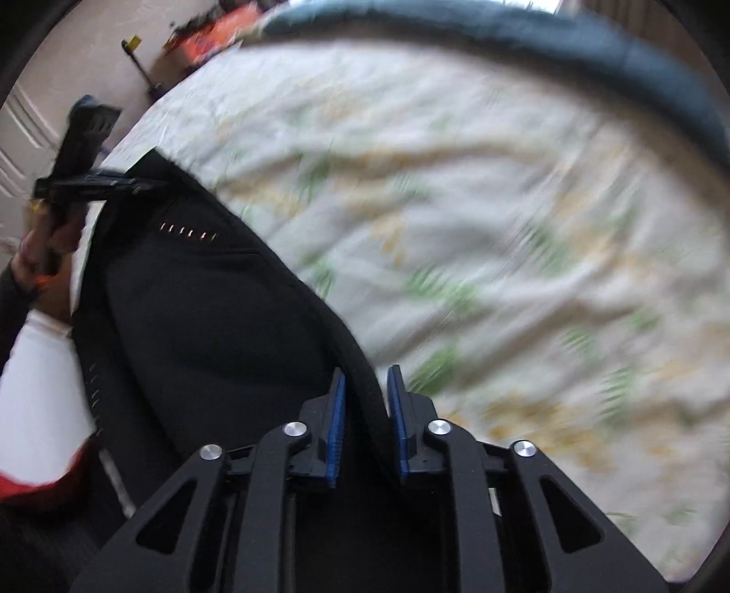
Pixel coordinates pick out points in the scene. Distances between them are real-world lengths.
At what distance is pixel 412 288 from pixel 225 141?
0.27 metres

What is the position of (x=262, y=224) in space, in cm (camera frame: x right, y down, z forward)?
(-7.8, -5.9, 18.8)

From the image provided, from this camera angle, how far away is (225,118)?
0.27 m

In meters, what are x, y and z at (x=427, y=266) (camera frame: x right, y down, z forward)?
(0.031, -0.022, 0.148)

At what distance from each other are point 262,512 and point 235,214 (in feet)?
0.69

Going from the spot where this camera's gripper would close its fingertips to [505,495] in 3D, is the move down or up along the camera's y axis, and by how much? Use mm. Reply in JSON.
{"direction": "down", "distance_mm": 18}

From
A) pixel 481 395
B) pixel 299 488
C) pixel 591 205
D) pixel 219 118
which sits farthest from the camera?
pixel 219 118

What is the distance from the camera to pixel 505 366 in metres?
0.12

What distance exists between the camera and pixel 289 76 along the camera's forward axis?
0.28 metres

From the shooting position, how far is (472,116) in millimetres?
189

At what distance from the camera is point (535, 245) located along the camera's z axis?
0.454ft

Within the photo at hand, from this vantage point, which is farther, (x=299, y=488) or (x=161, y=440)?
(x=161, y=440)

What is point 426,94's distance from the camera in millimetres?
211

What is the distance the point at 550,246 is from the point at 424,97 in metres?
0.18

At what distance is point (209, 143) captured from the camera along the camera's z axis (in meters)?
0.25

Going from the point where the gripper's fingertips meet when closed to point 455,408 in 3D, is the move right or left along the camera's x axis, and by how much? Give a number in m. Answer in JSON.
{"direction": "right", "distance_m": 0.039}

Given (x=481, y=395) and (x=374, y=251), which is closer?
(x=481, y=395)

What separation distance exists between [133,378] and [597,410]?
0.29m

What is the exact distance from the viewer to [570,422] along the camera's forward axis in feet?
0.35

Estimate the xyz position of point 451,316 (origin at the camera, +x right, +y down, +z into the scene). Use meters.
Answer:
(0.041, 0.005, 0.136)

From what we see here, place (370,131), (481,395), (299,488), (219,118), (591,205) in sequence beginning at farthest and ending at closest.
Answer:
1. (219,118)
2. (370,131)
3. (591,205)
4. (481,395)
5. (299,488)

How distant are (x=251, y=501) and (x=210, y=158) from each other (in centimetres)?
30.9

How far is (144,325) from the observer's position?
163 mm

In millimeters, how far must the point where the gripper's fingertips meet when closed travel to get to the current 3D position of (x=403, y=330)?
30

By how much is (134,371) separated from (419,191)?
23.4 cm

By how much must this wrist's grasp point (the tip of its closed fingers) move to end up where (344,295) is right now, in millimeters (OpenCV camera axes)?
(-14, -42, 23)

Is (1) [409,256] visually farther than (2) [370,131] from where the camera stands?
No
